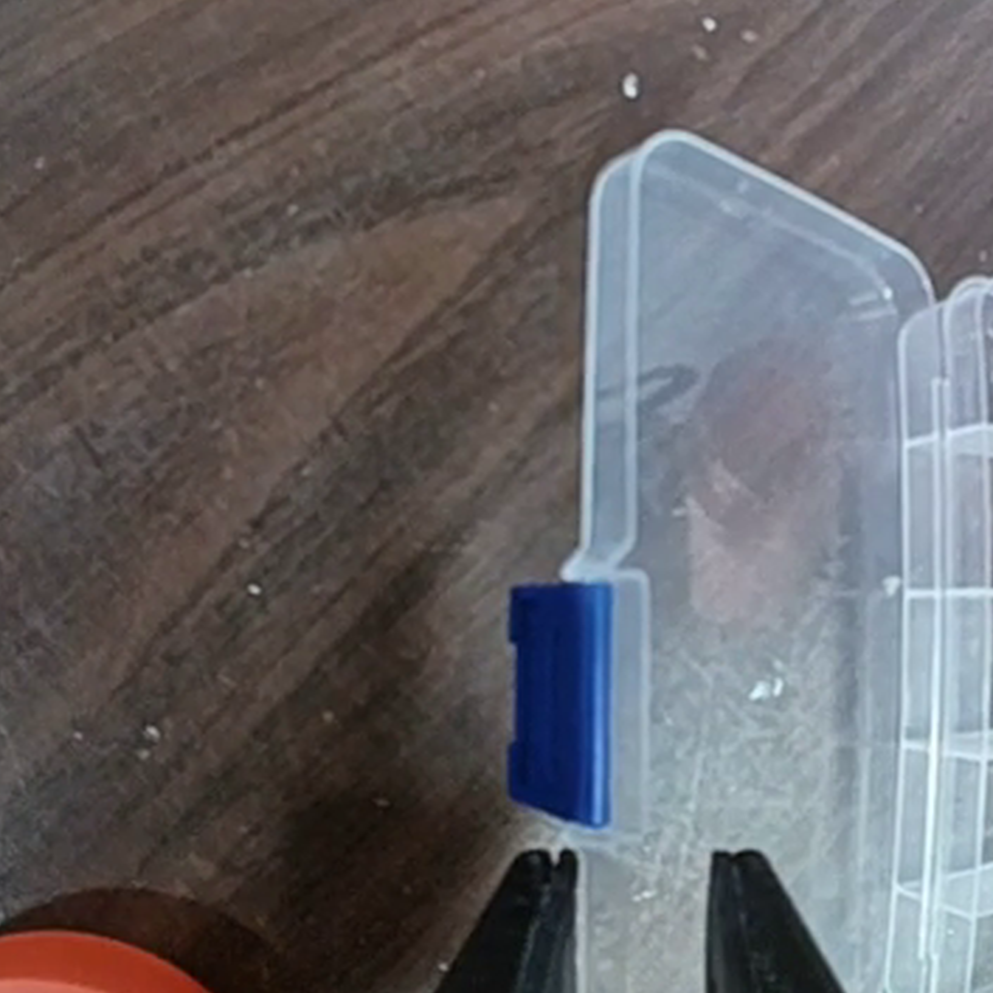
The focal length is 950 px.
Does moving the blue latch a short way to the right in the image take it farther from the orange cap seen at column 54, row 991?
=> yes
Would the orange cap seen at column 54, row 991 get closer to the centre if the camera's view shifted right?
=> no
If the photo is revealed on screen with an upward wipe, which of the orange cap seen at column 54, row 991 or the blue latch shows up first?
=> the orange cap
